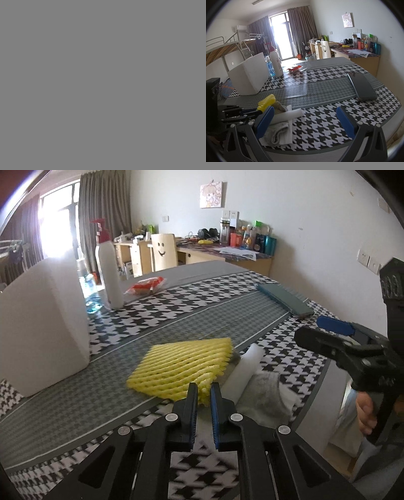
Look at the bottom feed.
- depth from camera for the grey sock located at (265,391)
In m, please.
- 0.152 m
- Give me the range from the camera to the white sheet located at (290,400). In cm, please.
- 14.9 cm
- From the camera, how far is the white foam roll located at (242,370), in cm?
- 17.1 cm
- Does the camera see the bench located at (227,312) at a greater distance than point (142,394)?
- Yes
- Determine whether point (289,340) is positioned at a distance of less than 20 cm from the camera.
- No
